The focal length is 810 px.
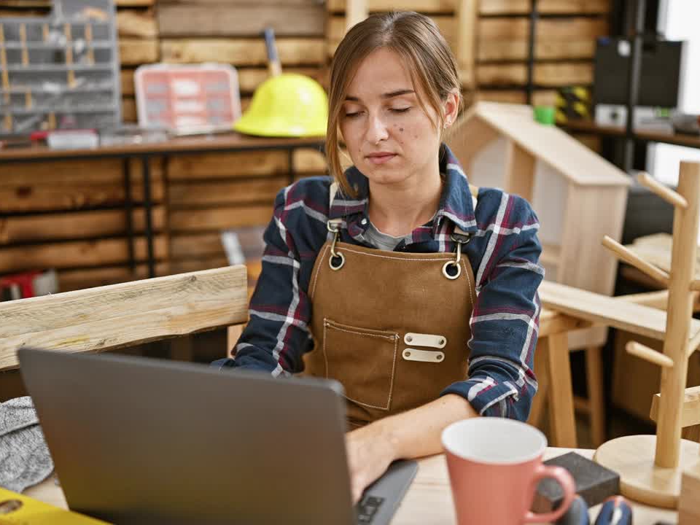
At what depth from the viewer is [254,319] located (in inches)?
58.9

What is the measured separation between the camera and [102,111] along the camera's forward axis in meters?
3.72

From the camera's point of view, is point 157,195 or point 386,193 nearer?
point 386,193

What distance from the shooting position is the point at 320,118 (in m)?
3.45

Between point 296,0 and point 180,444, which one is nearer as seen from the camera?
point 180,444

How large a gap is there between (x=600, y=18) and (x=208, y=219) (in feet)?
7.64

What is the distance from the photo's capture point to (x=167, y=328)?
1430 millimetres

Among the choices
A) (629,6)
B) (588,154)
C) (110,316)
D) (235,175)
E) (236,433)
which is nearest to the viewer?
(236,433)

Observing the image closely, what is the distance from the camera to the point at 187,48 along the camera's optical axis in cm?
400

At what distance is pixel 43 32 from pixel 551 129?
7.32 feet

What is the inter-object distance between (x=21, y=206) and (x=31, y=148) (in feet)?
2.27

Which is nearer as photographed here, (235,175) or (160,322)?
(160,322)

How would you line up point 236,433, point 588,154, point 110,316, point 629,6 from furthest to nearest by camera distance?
1. point 629,6
2. point 588,154
3. point 110,316
4. point 236,433

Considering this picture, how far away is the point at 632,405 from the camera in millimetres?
3085

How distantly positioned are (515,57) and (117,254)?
228 cm

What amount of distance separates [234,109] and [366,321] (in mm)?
2677

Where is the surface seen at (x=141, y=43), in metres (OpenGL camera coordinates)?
(-1.01, 1.06, -3.92)

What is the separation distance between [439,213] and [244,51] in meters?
2.86

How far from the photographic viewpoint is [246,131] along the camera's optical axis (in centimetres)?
351

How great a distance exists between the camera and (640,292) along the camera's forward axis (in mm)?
3024

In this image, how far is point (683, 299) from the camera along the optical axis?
100 centimetres

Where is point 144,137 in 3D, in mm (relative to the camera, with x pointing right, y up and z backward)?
(-893, 544, -3533)

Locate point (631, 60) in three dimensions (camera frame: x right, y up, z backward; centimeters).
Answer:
(116, 83, -335)
